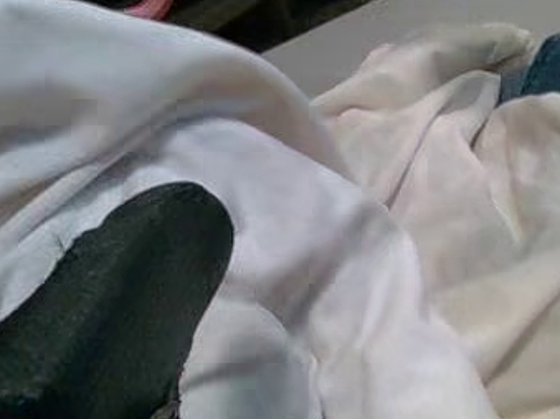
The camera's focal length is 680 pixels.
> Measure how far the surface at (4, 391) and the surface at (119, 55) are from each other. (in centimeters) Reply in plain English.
Between the surface at (4, 391) and the surface at (119, 55), the distance is 10.4 cm.
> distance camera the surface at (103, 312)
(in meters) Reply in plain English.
From where the picture was taken, the surface at (103, 312) is about 0.071 m away.
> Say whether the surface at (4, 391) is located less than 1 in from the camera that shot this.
No
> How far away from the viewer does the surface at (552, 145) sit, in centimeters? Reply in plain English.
The distance from the camera to the surface at (552, 145) is 24.6 cm.
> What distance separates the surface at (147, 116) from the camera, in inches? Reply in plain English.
The estimated depth of the surface at (147, 116) from the camera is 6.2 in.
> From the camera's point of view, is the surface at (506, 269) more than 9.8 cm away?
Yes
